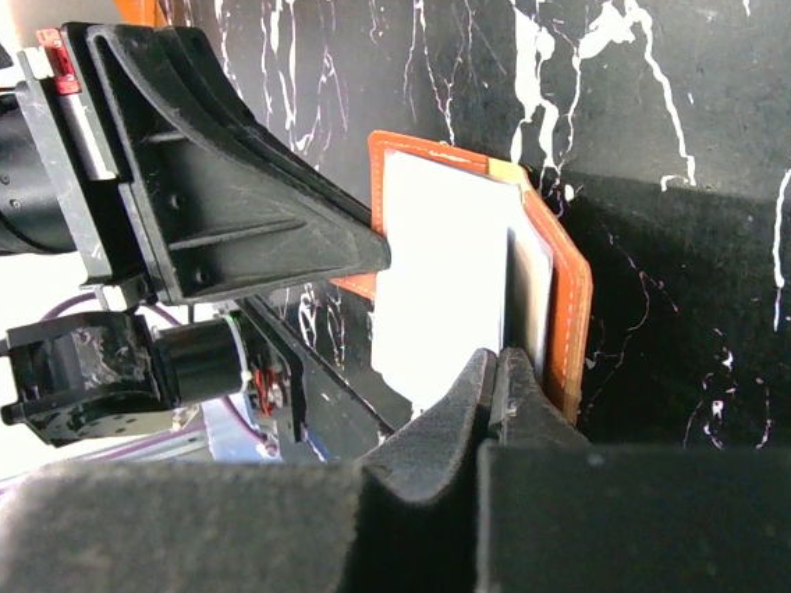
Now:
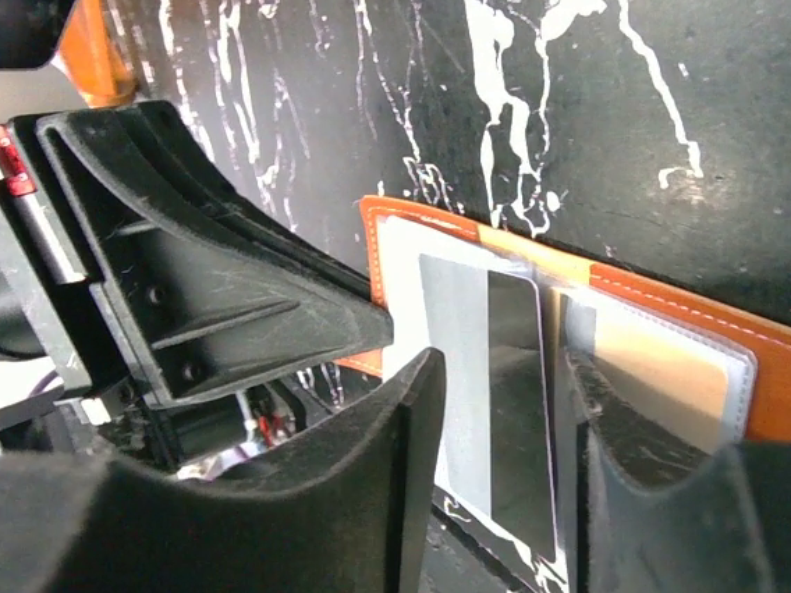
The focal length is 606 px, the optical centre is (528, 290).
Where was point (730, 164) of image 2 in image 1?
[718, 178]
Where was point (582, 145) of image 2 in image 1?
[600, 148]
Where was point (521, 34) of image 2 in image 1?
[561, 49]
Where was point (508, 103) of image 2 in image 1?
[541, 106]
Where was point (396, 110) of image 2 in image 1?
[438, 99]
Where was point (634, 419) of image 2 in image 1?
on the gripper
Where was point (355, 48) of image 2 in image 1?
[408, 39]
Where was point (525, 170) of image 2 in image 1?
[549, 164]
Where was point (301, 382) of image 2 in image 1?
[301, 331]
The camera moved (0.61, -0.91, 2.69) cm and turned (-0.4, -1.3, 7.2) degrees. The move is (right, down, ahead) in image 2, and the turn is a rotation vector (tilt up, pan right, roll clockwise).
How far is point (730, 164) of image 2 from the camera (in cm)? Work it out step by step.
In image 1: (718, 178)
Lens distortion: small
Corrected for the turn = (718, 178) rotated by (0.4, 1.3, -7.2) degrees = (717, 149)
Parallax in y = 149 - 164 = -15 px
Pixels from centre = 149 - 290 = -141 px
Depth = (focal length * move down - pixels from centre * move ahead) / parallax = (606 * (-0.91) - (-141) * 2.69) / (-15) = (-551.46 - (-379.29)) / (-15) = -172.17 / (-15) = 11.5 cm
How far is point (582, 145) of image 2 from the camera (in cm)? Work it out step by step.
In image 1: (600, 148)
Lens distortion: small
Corrected for the turn = (600, 148) rotated by (0.4, 1.3, -7.2) degrees = (595, 134)
Parallax in x = 595 - 582 = 13 px
Pixels from centre = 595 - 528 = 67 px
Depth = (focal length * move right - pixels from centre * move ahead) / parallax = (606 * 0.61 - 67 * 2.69) / 13 = (369.66 - 180.23) / 13 = 189.43 / 13 = 14.6 cm
